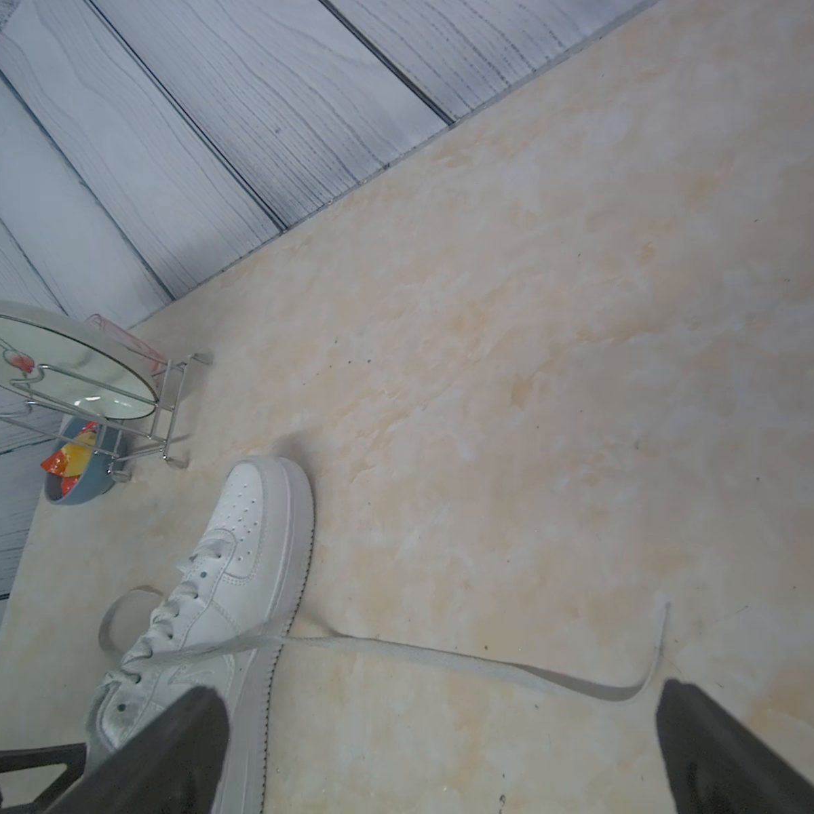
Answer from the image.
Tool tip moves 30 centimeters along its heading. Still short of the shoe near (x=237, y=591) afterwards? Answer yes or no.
no

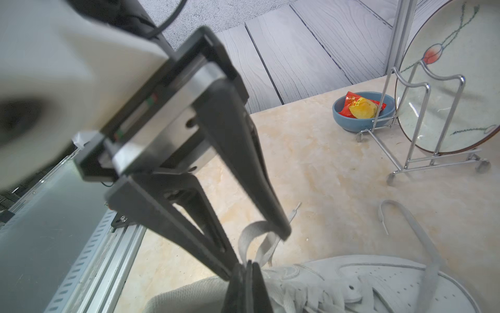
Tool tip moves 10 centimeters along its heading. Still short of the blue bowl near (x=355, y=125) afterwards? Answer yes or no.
yes

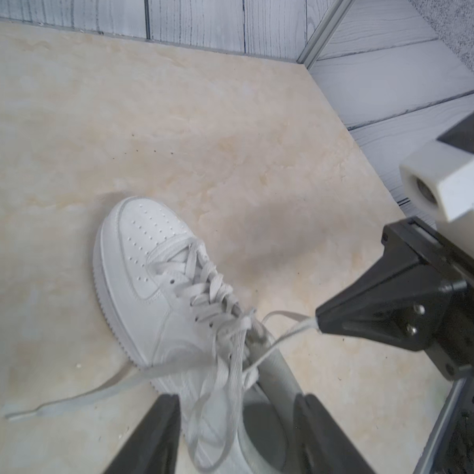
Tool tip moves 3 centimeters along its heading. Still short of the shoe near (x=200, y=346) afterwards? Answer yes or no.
yes

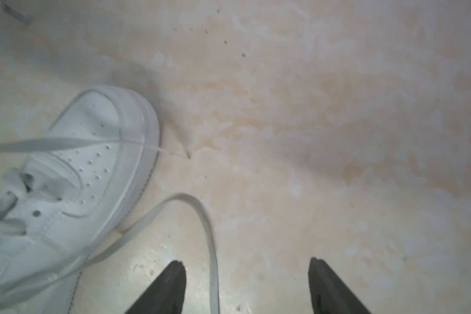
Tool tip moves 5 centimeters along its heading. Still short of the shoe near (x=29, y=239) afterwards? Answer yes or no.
no

